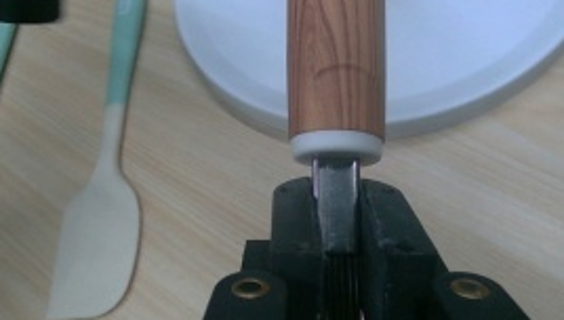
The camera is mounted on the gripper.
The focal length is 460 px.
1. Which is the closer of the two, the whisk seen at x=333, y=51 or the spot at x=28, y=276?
The whisk seen at x=333, y=51
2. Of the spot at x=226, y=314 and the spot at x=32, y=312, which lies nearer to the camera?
The spot at x=226, y=314
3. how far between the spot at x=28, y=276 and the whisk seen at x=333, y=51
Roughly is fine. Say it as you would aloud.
Nineteen centimetres
